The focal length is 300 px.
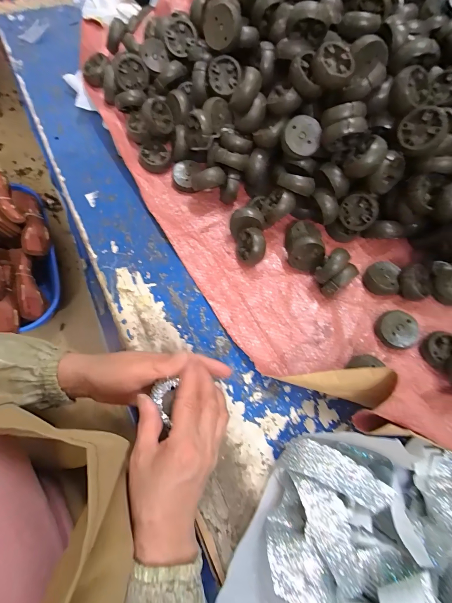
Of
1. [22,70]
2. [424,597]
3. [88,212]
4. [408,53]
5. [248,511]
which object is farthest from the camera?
[22,70]

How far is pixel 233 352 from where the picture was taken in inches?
15.18

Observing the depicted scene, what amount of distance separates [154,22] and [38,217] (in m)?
0.732

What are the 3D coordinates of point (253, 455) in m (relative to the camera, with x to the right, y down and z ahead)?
(0.031, 0.176, 0.342)

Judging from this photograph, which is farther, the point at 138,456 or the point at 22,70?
the point at 22,70

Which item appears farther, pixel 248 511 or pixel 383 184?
pixel 383 184

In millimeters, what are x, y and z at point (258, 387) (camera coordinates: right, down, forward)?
(41, 107, 372)

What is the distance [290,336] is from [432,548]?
0.243 metres

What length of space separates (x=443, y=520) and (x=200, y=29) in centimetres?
73.6

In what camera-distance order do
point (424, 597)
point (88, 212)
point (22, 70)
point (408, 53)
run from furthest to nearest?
point (22, 70) → point (88, 212) → point (408, 53) → point (424, 597)

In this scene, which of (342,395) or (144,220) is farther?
(144,220)

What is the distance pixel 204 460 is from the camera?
25.0 centimetres

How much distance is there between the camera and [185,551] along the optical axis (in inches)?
9.54

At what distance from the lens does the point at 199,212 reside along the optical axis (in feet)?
1.537

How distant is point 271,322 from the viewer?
403 millimetres

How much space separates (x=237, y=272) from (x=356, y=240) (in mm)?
193

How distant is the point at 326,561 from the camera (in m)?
0.265

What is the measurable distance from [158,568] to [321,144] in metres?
0.474

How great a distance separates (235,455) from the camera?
1.120 ft

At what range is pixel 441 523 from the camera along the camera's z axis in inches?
11.37

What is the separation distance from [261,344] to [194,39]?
47.3cm

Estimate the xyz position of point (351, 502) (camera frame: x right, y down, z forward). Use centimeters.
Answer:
(11.8, 18.9, 28.2)

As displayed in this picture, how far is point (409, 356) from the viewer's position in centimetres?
39.2
